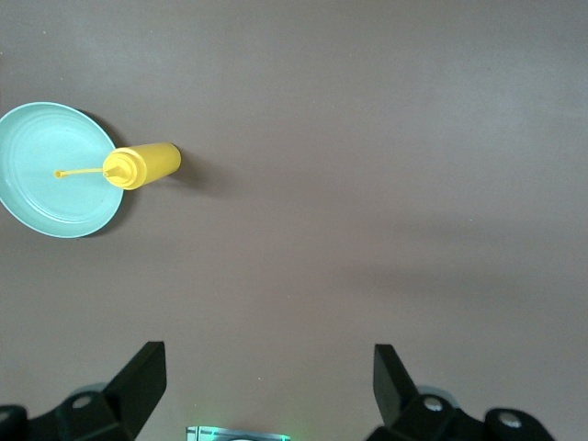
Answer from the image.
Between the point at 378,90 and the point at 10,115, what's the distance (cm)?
I get 52.0 cm.

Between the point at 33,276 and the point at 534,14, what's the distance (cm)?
I get 85.1 cm.

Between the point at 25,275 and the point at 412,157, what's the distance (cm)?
I get 65.4 cm.

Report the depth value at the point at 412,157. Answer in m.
0.526 m from the camera.

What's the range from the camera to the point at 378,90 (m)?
It's about 0.502 m away.

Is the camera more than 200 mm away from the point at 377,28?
Yes

